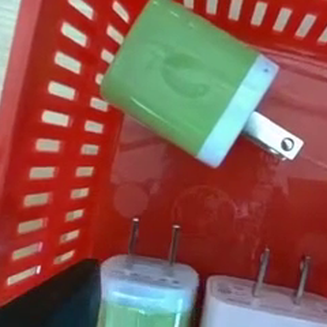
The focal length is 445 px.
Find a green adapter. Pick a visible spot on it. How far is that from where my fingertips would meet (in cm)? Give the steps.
Where the fingertips would meet: at (225, 278), depth ≈ 10.9 cm
Green adapter: at (186, 76), depth ≈ 11.0 cm
Forward = object depth − fingertip depth = 11.0 − 10.9 = 0.1 cm
Right of the fingertips ≈ -1.0 cm
Down from the fingertips ≈ -5.0 cm
Distance = √(forward² + right² + down²) = √(0.1² + (-1.0)² + (-5.0)²) = 5.1 cm
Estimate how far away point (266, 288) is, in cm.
14.4
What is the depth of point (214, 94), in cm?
11.0
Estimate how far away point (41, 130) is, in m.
0.10
